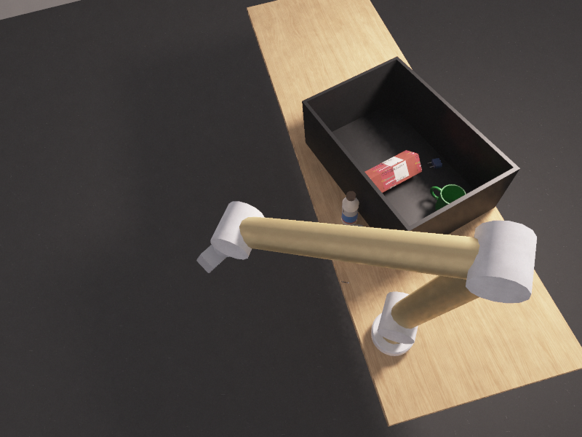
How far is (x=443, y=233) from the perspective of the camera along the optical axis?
134.1 centimetres

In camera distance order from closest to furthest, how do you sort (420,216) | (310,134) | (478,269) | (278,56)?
(478,269)
(420,216)
(310,134)
(278,56)

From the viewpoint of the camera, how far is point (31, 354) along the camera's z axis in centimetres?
225.0

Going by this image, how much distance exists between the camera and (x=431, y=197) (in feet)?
4.759

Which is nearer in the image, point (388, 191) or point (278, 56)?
point (388, 191)

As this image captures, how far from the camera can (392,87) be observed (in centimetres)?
161.0

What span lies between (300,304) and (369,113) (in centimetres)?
109.8

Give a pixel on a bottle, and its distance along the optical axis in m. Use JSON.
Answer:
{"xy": [350, 209], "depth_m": 1.332}

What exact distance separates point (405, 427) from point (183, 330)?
3.976 ft

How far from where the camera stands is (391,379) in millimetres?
1172

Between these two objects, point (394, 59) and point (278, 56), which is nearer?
point (394, 59)

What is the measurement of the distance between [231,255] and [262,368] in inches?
51.37

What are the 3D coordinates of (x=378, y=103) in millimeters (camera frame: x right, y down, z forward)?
(349, -456, 1651)

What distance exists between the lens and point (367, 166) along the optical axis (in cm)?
154.1

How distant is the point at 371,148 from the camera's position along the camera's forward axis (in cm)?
158.2

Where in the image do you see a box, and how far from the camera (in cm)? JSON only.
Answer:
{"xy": [395, 170], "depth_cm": 142.2}

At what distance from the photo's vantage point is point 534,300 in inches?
49.07

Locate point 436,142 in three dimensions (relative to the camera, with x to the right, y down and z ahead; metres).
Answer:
(0.532, -0.279, 1.522)

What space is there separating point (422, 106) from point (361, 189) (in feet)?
1.420
